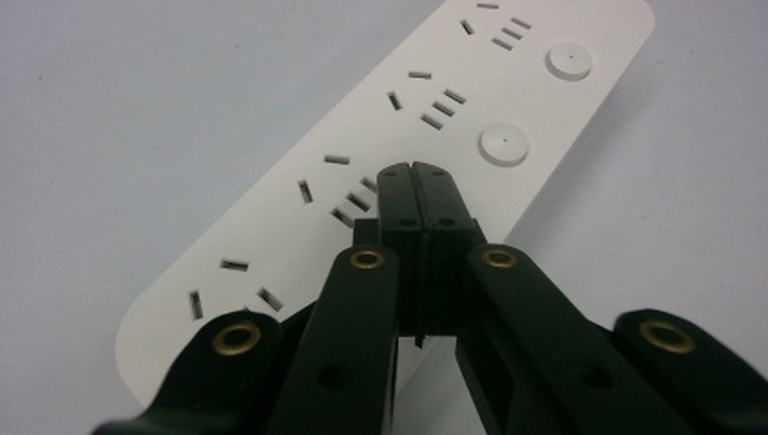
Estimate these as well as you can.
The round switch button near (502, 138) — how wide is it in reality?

0.015 m

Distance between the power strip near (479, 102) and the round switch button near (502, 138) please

0.017 m

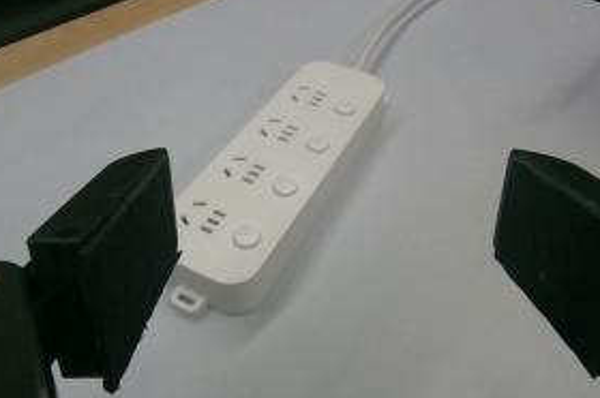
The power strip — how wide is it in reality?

0.075 m

